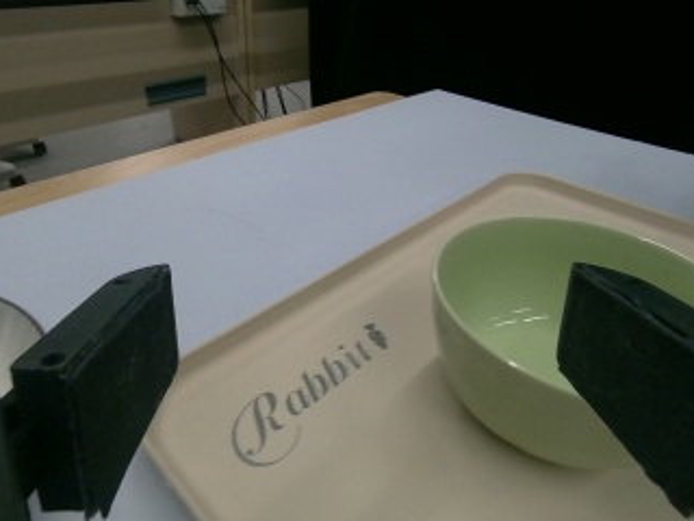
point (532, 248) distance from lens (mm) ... 248
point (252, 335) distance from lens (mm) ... 244
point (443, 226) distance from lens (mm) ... 355
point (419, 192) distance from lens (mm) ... 409
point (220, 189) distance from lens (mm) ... 390
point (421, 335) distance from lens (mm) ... 258
